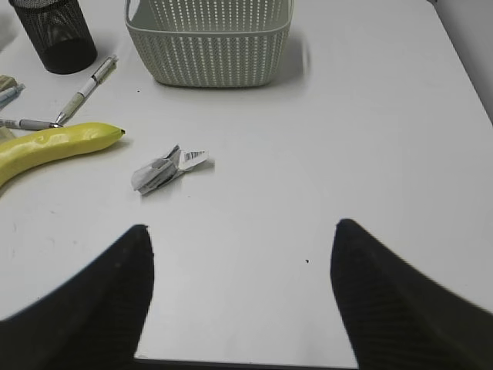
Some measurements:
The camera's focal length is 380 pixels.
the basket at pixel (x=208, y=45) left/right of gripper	left
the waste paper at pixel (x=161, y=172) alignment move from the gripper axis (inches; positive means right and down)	[-3, 4]
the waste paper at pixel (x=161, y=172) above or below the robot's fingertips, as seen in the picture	above
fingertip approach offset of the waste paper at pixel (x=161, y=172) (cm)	26
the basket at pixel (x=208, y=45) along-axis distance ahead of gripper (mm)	374
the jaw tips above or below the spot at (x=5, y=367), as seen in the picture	above
